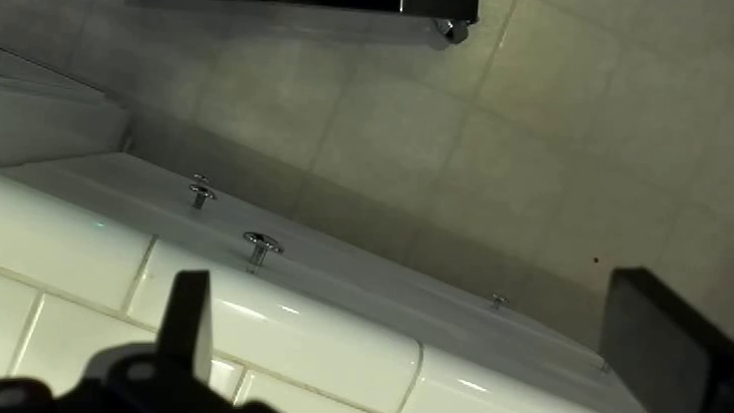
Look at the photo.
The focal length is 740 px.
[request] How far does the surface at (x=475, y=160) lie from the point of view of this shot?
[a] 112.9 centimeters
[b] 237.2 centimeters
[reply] a
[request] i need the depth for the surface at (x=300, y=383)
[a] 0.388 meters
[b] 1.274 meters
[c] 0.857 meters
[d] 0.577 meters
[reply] a
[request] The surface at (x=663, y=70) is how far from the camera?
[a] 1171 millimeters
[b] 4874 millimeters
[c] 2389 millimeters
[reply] a
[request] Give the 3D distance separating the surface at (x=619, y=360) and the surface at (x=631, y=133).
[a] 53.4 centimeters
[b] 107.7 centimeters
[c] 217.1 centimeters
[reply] b
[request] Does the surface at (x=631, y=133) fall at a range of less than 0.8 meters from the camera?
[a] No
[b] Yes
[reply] a
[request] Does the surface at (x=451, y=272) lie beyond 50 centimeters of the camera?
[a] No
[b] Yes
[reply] b
